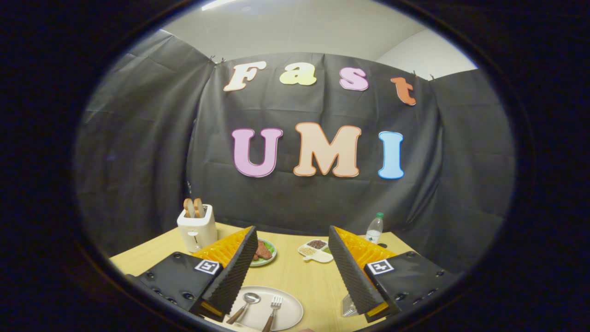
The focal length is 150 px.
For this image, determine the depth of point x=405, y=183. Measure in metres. Somewhere near 0.700 metres.
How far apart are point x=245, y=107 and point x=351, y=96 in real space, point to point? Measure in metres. 0.608 metres or so.
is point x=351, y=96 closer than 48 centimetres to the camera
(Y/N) N
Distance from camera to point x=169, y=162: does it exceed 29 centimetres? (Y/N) Y
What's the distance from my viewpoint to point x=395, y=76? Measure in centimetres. Approximately 65.9 centimetres.
